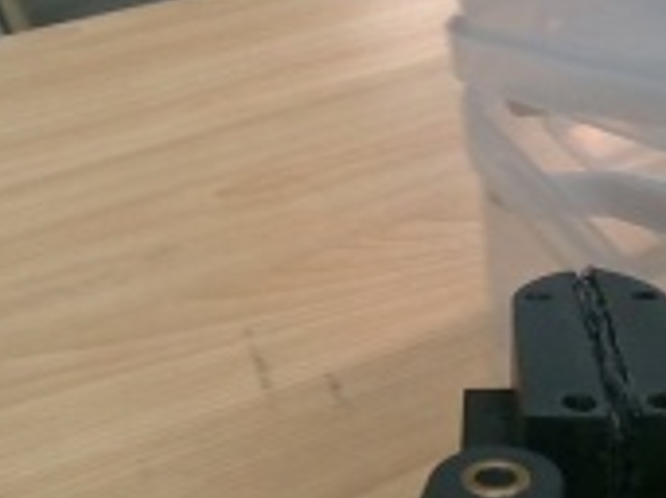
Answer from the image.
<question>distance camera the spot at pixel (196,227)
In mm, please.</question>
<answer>That's 356 mm.</answer>
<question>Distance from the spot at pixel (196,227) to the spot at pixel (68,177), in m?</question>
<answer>Roughly 0.070 m.</answer>
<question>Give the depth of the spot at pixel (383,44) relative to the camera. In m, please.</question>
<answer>0.446 m, roughly.</answer>
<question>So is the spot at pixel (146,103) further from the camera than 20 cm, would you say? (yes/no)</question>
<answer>yes</answer>
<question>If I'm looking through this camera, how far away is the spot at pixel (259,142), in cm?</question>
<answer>Maybe 39.4 cm.</answer>
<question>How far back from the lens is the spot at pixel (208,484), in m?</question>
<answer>I'd say 0.265 m.</answer>
